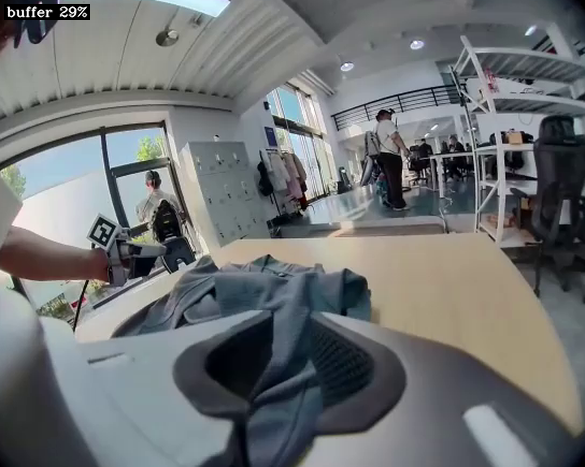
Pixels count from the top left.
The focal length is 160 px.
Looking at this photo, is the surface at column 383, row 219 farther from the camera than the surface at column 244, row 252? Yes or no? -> Yes.
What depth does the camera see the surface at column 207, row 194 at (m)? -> 1.83 meters.
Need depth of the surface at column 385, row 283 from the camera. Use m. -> 0.26 meters.
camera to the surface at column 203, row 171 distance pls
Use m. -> 1.78 meters.
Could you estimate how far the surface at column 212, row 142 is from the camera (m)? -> 1.86 meters.
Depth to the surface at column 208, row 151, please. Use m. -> 1.83 meters.
